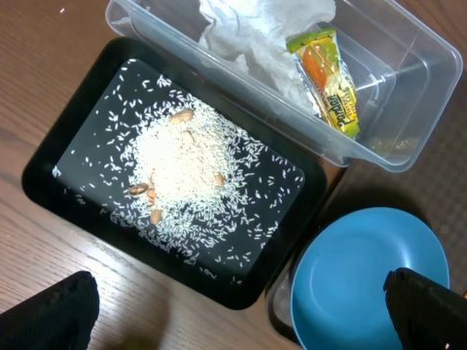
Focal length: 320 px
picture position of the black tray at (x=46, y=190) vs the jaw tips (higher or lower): higher
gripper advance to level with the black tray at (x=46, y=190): 22.3 centimeters
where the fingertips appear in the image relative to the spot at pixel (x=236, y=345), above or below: above
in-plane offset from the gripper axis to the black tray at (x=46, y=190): left 20.7 centimeters / down 8.9 centimeters
